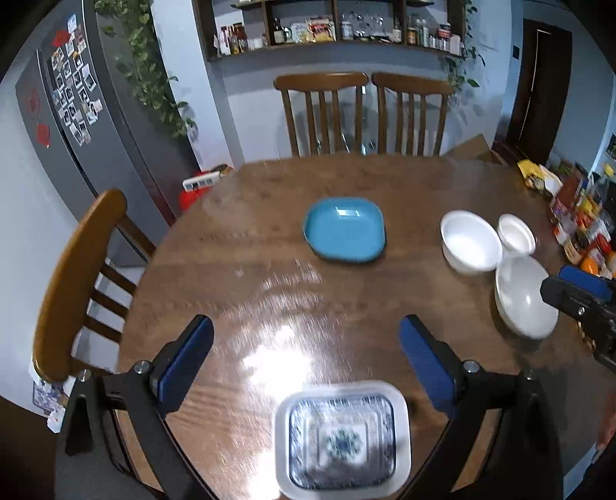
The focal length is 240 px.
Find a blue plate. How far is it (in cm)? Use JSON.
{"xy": [345, 230], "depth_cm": 39.7}
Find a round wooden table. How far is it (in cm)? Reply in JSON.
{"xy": [270, 215], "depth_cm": 44.8}
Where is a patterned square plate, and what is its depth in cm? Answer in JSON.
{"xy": [341, 439], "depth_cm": 20.0}
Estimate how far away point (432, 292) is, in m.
0.314
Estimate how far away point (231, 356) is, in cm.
28.3
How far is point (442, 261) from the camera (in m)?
0.345
